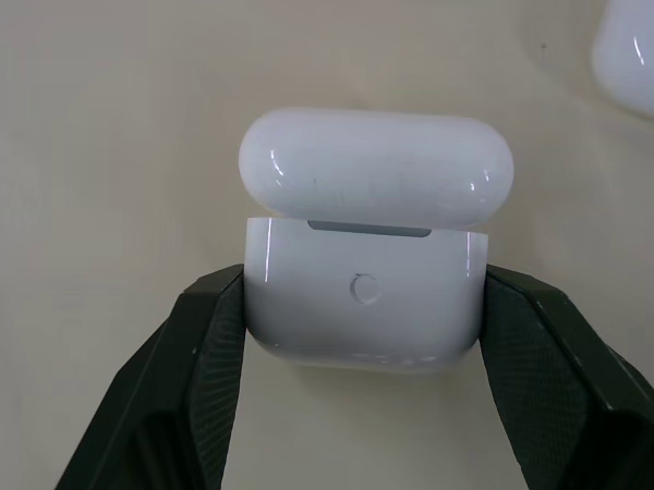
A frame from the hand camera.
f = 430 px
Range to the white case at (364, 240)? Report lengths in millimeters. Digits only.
85

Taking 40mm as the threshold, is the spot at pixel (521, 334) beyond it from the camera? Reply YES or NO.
YES

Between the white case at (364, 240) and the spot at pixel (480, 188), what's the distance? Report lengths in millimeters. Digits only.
24

